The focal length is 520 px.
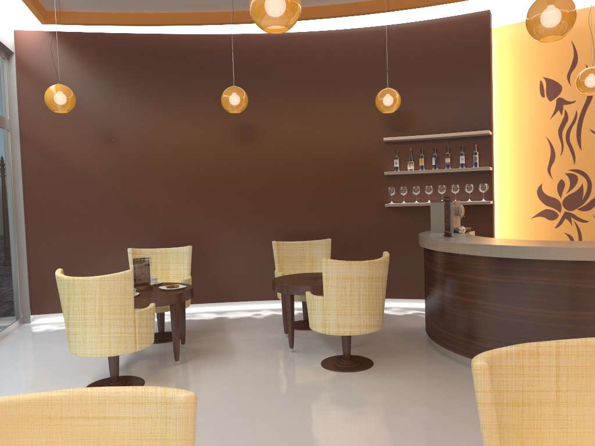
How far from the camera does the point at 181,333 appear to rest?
17.6 feet

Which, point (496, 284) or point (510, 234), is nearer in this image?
point (496, 284)

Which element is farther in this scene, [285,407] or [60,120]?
[60,120]

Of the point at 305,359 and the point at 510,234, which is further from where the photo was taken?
the point at 510,234

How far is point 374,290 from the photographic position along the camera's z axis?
14.4 feet

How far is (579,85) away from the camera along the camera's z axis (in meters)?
5.32

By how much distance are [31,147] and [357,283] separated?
4.87 m

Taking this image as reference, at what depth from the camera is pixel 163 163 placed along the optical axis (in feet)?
23.0

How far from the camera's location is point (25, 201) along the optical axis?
6.72m

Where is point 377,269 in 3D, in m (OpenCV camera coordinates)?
(0.68, 0.39, 4.38)

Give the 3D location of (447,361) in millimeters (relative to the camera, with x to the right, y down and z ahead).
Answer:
(1359, 1259, 4682)

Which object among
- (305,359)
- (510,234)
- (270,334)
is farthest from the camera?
(510,234)

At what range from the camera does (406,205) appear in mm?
6719

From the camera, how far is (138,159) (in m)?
6.97

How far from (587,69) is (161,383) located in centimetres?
514

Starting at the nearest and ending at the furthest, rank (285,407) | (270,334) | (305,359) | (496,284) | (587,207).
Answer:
1. (285,407)
2. (496,284)
3. (305,359)
4. (270,334)
5. (587,207)

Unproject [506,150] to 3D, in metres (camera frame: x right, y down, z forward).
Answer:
(2.90, -1.01, 7.16)

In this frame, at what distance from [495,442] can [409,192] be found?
558 centimetres

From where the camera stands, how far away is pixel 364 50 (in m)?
6.98

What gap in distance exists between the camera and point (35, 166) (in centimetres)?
673

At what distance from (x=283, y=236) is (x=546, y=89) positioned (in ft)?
13.2

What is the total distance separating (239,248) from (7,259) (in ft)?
9.41

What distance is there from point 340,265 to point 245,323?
97.4 inches
